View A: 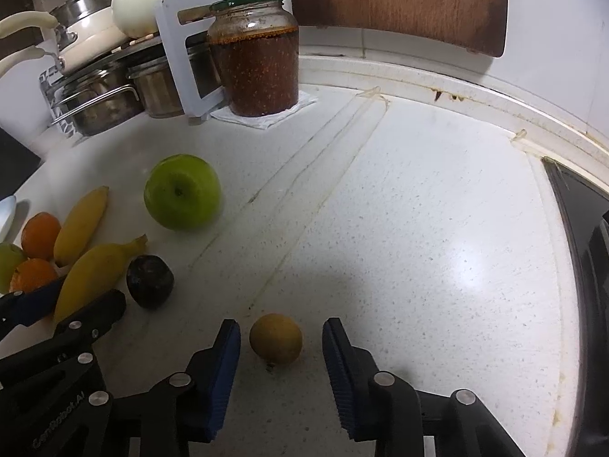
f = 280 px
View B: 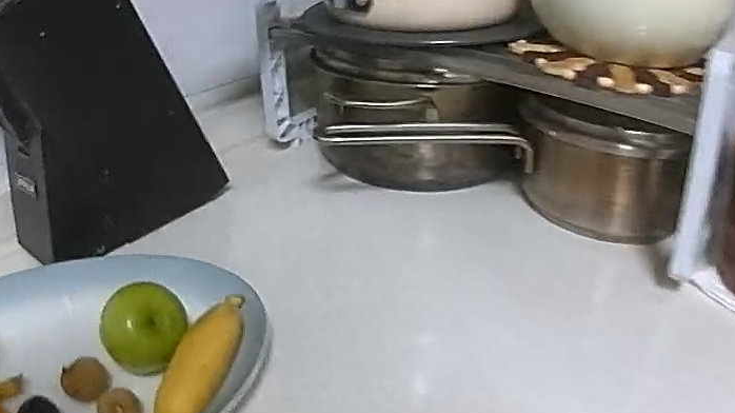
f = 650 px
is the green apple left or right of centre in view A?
left
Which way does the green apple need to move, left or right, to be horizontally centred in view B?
right
